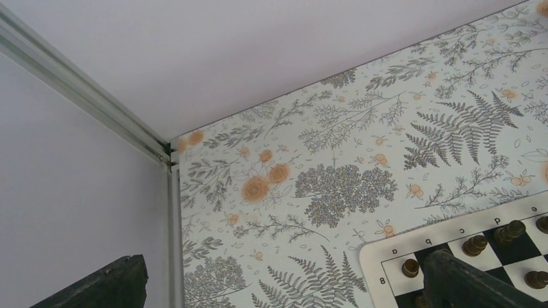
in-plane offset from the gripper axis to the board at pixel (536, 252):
253 mm to the right / 132 mm down
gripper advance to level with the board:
159 mm
